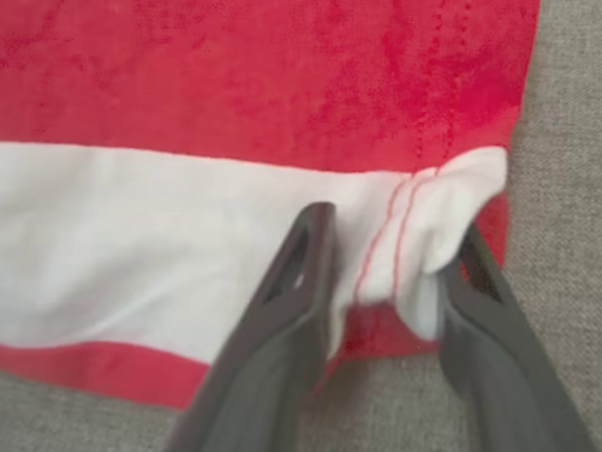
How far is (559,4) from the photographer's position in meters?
0.140

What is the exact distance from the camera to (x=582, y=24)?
0.435 ft

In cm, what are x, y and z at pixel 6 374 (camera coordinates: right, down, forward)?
(-5.8, 3.0, 12.9)

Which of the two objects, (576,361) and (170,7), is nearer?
(576,361)

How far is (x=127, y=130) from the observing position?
13.1 cm

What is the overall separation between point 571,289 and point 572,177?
2.5cm

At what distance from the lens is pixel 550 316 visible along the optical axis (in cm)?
9.7

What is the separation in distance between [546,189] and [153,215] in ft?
0.260

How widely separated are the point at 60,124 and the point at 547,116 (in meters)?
0.104

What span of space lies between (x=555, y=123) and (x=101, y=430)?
0.358 ft

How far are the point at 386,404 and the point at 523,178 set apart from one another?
5.2cm

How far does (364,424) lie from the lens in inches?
3.93

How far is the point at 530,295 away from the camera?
0.330 feet

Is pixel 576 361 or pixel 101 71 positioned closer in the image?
pixel 576 361

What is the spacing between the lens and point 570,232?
0.104 m

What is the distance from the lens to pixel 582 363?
9.2 centimetres

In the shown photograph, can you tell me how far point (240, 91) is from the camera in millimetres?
126

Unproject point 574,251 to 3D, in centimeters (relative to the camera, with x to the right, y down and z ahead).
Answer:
(5.1, 0.5, 10.2)

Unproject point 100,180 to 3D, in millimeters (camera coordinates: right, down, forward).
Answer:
(-41, -10, 129)
